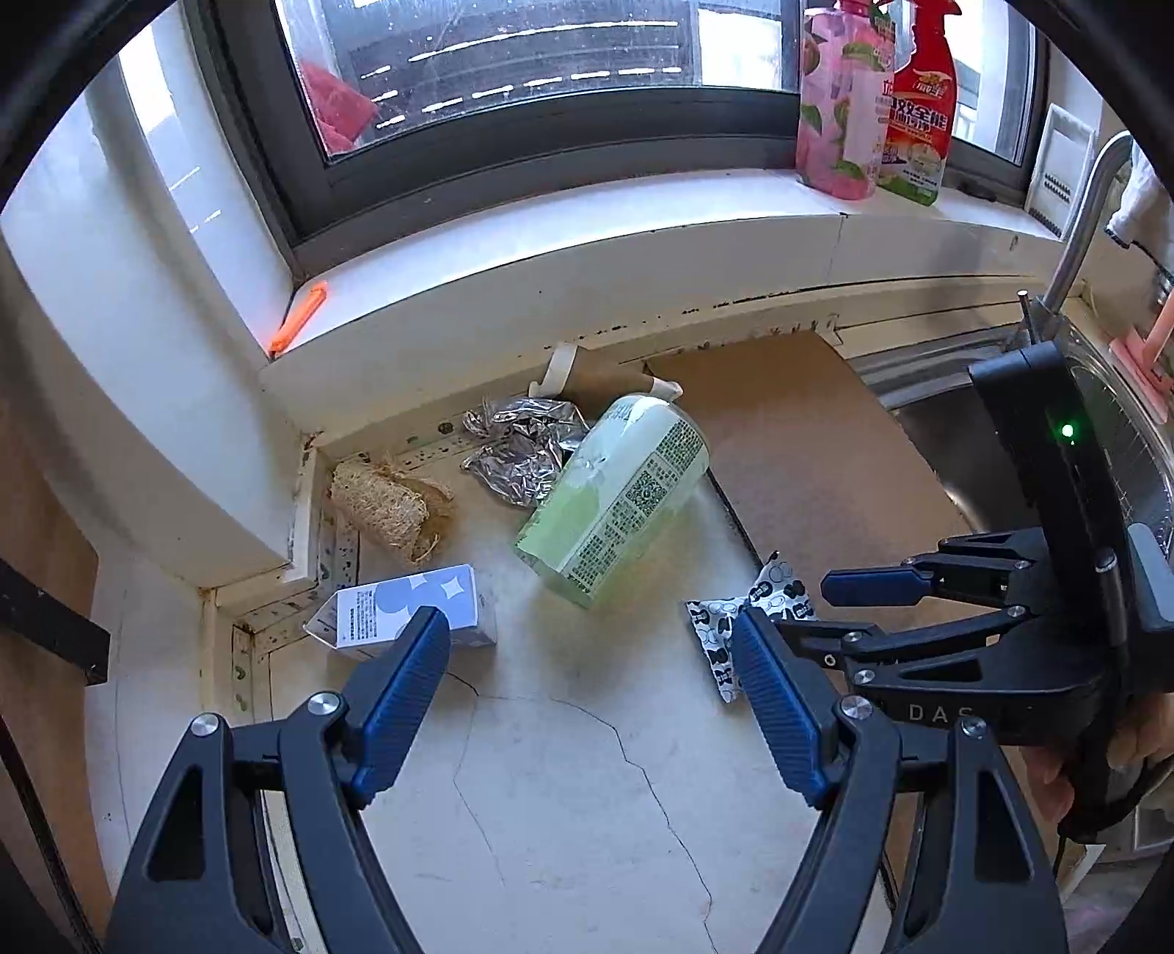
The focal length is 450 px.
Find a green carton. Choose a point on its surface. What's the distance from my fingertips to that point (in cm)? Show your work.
Where the fingertips would meet: at (583, 615), depth ≈ 13.1 cm
Green carton: at (616, 500), depth ≈ 21.0 cm
Forward = object depth − fingertip depth = 21.0 − 13.1 = 7.9 cm
Right of the fingertips ≈ 1.5 cm
Down from the fingertips ≈ -3.4 cm
Straight-line distance = √(forward² + right² + down²) = √(7.9² + 1.5² + (-3.4)²) = 8.7 cm
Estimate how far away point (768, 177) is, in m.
0.306
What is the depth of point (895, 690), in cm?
9.5
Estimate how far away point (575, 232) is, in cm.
25.6
